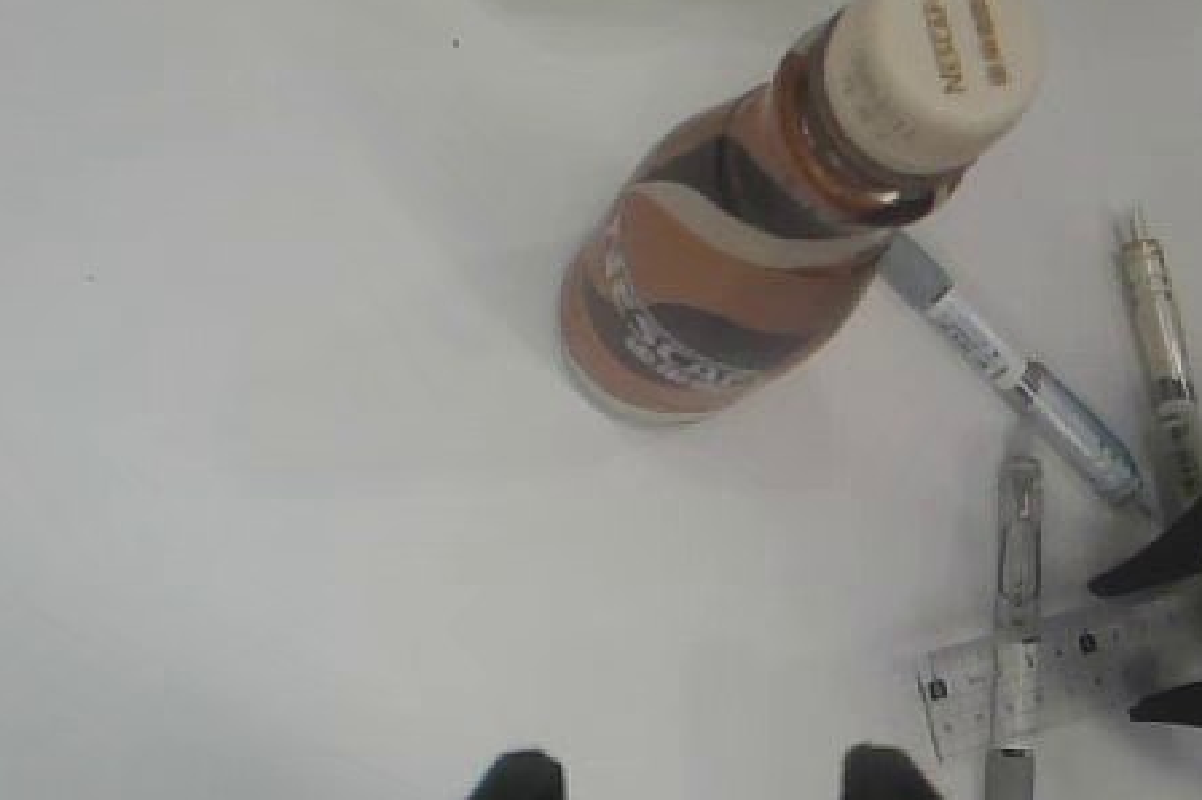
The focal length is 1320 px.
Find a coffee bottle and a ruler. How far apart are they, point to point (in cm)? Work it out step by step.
Coffee bottle: pixel (736, 253), depth ≈ 25.7 cm
Ruler: pixel (1104, 656), depth ≈ 39.1 cm
Offset across the image ≈ 14.8 cm
Depth offset = 39.1 - 25.7 = 13.4 cm
Distance = sqrt(offset across the image^2 + depth offset^2) = sqrt(14.8^2 + 13.4^2) = 20.0 cm
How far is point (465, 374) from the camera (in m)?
0.34
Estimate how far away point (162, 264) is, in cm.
32.2
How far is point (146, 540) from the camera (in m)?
0.31
